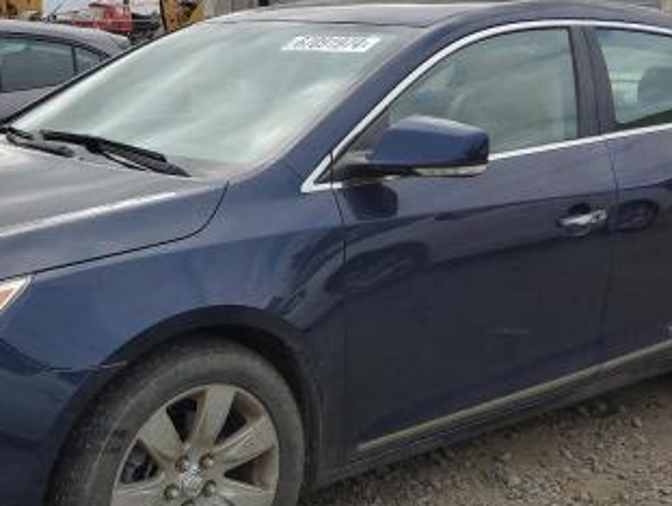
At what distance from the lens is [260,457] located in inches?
116

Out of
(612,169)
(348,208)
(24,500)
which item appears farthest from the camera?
(612,169)

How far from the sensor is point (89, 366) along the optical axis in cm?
252

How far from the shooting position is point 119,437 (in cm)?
261

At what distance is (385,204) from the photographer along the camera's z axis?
124 inches

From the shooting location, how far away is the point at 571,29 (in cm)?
393

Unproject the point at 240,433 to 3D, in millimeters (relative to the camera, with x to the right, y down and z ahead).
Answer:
(-241, 457, 2873)

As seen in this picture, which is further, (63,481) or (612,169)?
(612,169)

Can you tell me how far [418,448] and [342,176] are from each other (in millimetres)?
857

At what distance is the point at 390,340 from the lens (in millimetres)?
3164

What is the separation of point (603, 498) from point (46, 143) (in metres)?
2.11

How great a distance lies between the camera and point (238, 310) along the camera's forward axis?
2.79m

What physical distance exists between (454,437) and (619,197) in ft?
3.20

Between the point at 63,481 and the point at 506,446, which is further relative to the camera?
the point at 506,446

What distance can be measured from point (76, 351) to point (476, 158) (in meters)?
1.21

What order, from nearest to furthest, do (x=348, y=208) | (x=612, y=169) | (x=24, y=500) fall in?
(x=24, y=500) < (x=348, y=208) < (x=612, y=169)

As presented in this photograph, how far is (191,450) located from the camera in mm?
2794

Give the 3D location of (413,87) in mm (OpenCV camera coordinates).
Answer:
(222, -476, 3365)

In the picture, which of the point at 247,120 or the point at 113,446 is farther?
the point at 247,120

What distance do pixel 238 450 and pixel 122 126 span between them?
1.21 metres

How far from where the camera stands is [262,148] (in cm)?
315

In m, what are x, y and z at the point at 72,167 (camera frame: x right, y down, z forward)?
(-0.73, -0.24, 3.15)

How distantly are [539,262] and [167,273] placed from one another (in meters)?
1.33
